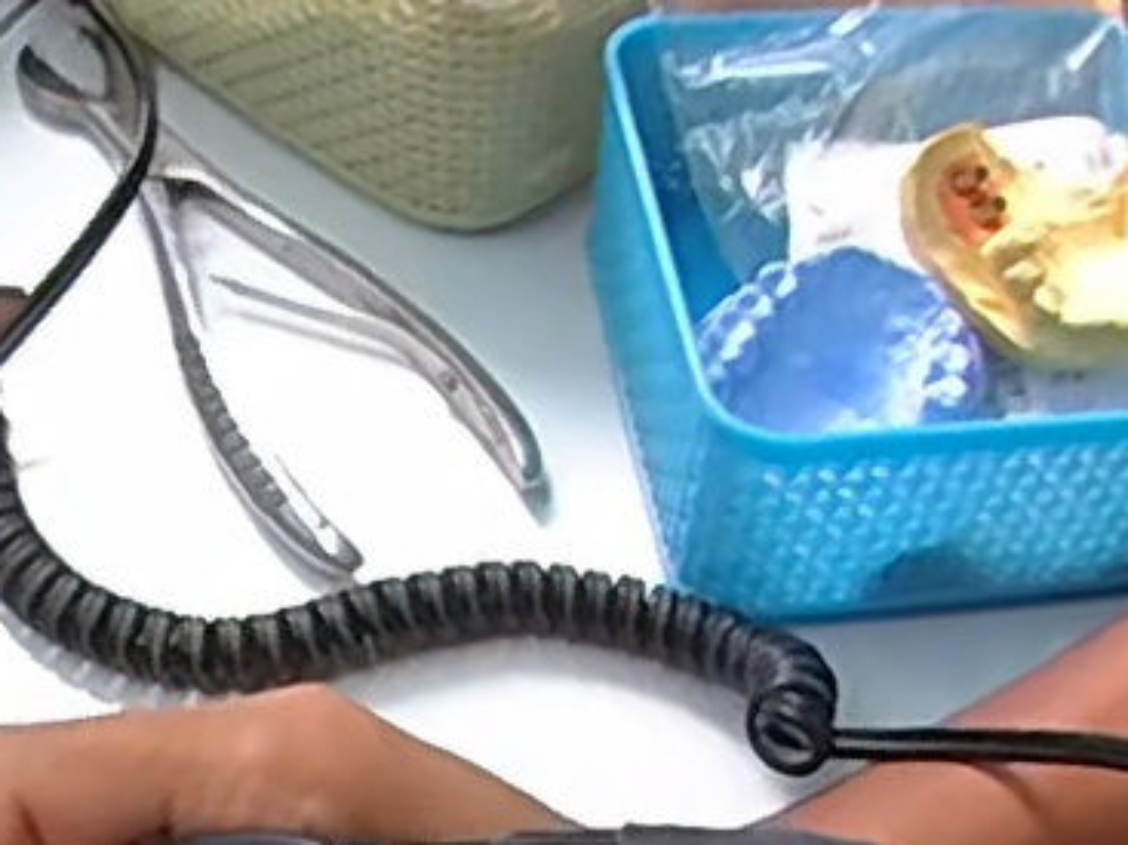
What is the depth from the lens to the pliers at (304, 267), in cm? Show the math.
Edges: (14, 61), (362, 564)
Physical size parallel to the image plane ≈ 14.9 cm
Size in the image = sqrt((362 - 14)^2 + (564 - 61)^2) = 612 px
Focal length ≈ 1730 px
Distance = focal length * physical size / size in the image = 1730 * 14.9 / 612 = 42.1 cm
